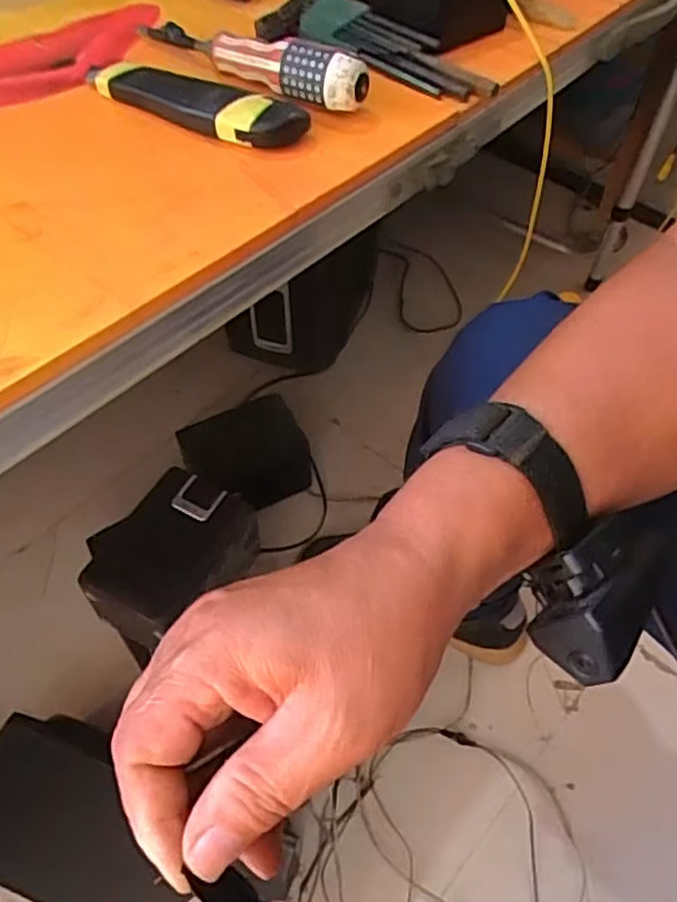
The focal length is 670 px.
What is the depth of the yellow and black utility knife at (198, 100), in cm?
41.1
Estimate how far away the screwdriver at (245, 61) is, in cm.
43.5
